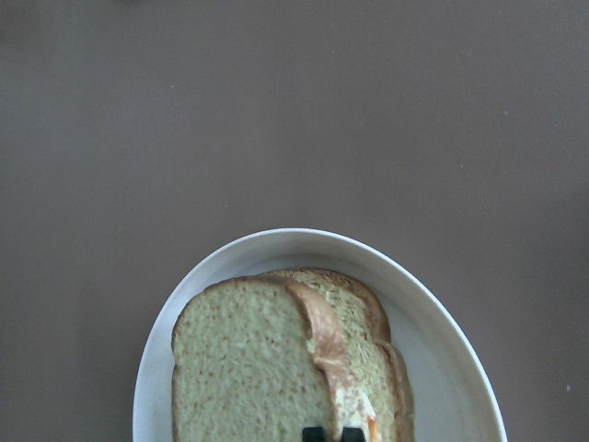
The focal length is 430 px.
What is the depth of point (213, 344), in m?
0.180
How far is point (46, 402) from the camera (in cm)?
33.6
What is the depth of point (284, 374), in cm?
15.1
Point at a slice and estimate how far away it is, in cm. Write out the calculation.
Position in the image: (377, 364)
Edges: (310, 269), (413, 417)
Span in the image = sqrt((413 - 310)^2 + (417 - 269)^2) = 180 px
True span: about 8.5 cm
Distance from the camera = focal length * true span / span in the image = 430 * 8.5 / 180 = 20.3 cm
